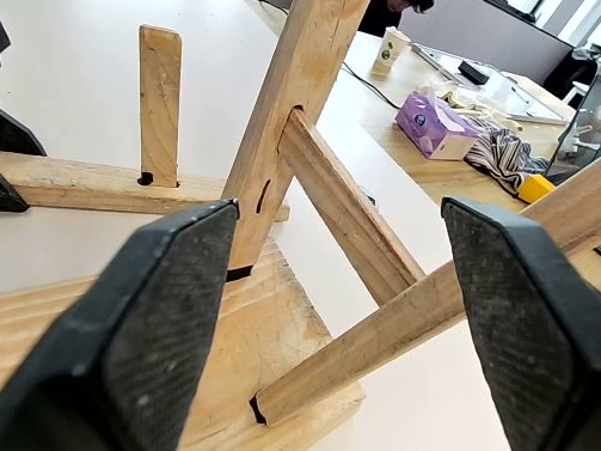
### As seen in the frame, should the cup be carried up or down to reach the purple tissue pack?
down

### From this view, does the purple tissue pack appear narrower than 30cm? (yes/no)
yes

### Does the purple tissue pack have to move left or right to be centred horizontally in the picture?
left

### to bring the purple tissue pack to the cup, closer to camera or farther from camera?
farther

